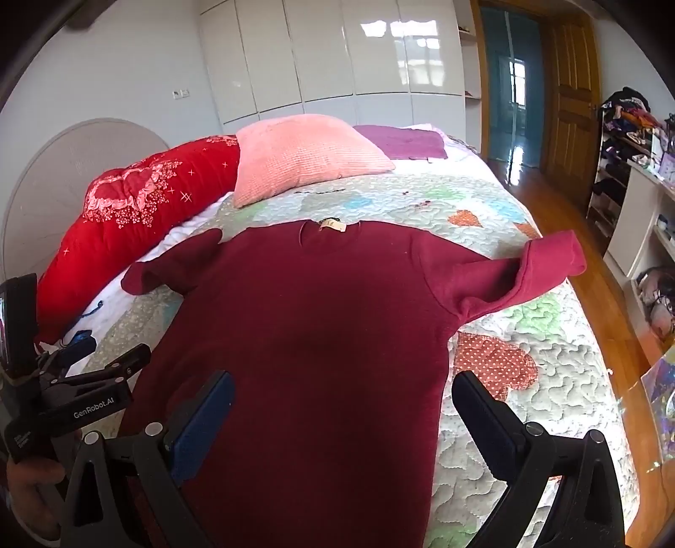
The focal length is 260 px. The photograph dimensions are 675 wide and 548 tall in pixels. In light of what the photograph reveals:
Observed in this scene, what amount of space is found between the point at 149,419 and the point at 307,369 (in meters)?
0.193

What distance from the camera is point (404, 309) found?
0.921 feet

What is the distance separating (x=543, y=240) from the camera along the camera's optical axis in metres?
0.249

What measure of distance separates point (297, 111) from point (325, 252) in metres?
2.021

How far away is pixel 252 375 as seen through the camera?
244 millimetres

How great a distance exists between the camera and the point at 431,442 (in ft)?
0.570

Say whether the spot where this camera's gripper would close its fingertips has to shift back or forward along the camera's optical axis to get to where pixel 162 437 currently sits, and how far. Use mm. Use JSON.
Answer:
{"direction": "back", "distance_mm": 70}

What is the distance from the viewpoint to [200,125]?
5.341 feet

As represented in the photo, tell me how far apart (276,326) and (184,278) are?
19.3 centimetres

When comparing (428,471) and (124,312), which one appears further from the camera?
(124,312)

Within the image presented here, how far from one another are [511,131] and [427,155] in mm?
2656

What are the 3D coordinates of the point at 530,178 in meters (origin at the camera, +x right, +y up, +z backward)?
(2.065, 1.306, -2.006)

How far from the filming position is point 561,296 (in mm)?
259

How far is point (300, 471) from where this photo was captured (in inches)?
6.76

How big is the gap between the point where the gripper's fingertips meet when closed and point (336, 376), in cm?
11.1

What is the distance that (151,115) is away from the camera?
3.686ft

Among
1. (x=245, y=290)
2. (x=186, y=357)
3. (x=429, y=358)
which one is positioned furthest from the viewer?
(x=245, y=290)

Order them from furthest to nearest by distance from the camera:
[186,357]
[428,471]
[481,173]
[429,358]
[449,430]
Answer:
[481,173] → [186,357] → [429,358] → [449,430] → [428,471]

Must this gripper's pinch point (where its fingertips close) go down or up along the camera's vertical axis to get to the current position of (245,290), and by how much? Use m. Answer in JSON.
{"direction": "up", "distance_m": 0.049}

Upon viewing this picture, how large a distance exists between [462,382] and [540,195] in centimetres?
258.0

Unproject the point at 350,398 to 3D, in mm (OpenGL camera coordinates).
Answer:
(10, -86, -215)

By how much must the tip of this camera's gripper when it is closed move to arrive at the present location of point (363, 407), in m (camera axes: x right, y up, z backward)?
(0.020, -0.054, -0.077)

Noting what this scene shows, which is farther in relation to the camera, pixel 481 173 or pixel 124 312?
pixel 481 173

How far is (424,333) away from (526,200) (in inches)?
86.06

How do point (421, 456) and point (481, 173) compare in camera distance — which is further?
point (481, 173)

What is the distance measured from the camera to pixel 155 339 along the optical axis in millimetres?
316

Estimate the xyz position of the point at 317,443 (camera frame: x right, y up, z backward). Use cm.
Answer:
(-1.7, -11.6, -18.8)
